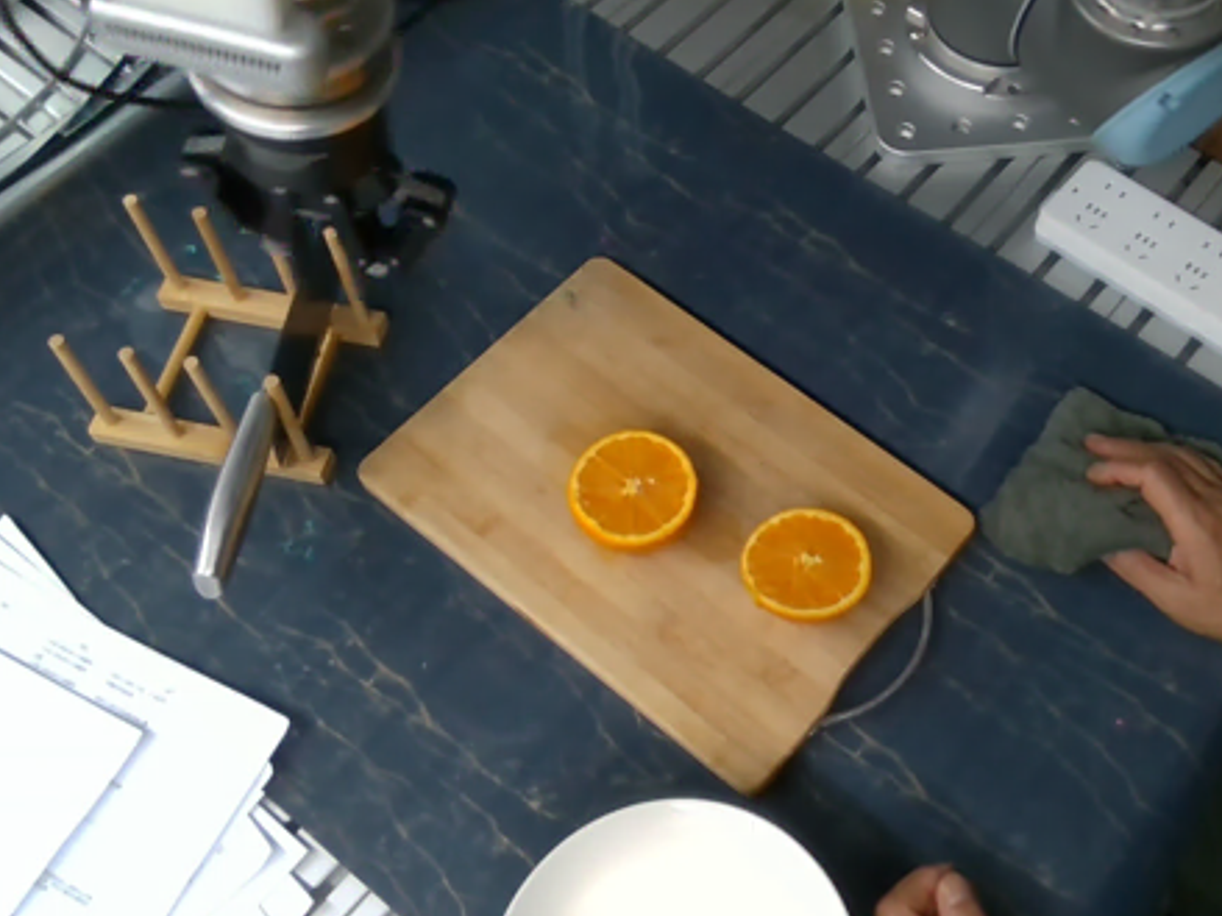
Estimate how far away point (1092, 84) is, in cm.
87.5
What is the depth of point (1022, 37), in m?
0.92
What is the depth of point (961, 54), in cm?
99.5
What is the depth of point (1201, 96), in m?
0.86
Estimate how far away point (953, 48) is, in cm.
99.7
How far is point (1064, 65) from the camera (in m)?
0.89
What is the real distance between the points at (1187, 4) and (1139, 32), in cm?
3.3
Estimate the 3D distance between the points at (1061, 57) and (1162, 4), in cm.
9.8
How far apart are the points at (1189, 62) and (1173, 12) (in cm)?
4.2
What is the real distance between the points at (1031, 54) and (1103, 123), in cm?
7.8
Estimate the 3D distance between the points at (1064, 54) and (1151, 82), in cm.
6.8
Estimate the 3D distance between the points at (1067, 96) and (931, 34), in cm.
15.7
